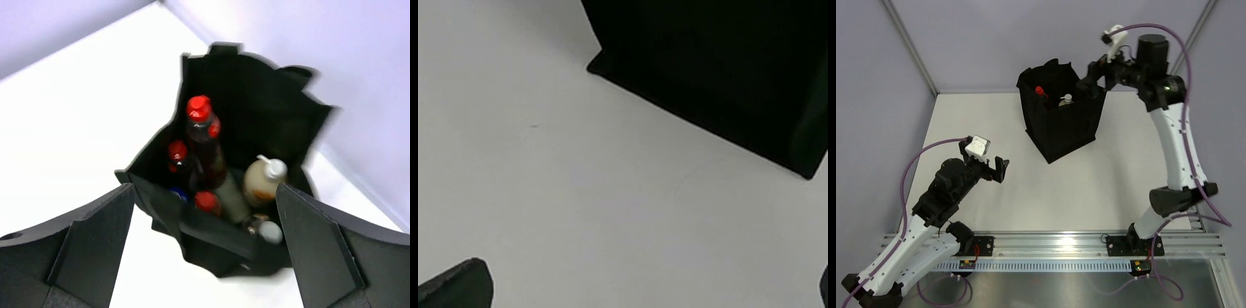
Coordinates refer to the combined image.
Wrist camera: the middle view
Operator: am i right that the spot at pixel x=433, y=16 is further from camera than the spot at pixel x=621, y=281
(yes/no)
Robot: Yes
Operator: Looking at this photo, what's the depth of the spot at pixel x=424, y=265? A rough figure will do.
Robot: 42 cm
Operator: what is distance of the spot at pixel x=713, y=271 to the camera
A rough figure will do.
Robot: 40 cm
